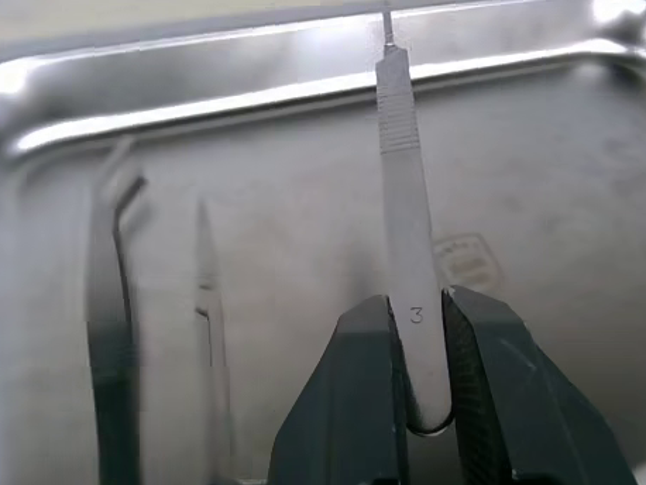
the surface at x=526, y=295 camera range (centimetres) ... 15
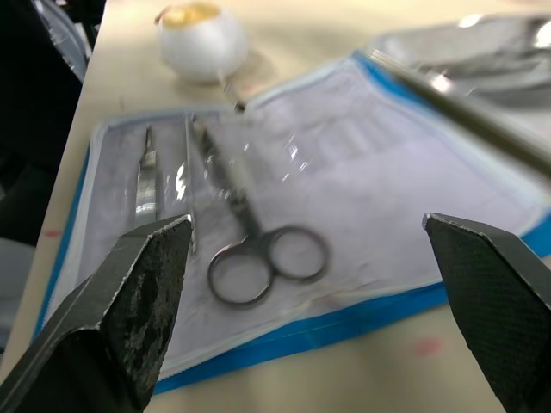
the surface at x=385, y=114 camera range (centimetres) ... 21
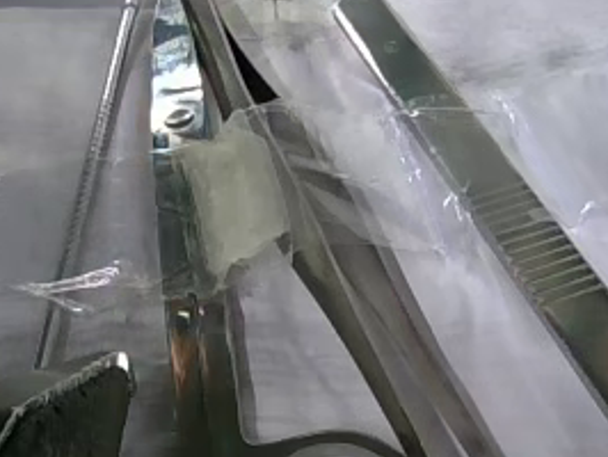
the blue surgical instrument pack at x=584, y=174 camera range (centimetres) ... 13
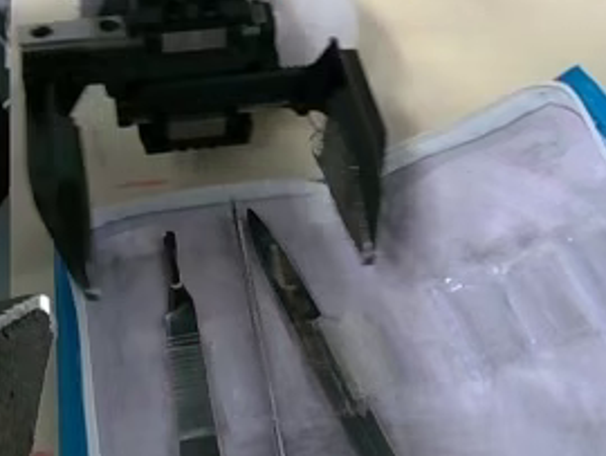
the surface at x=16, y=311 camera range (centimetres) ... 9
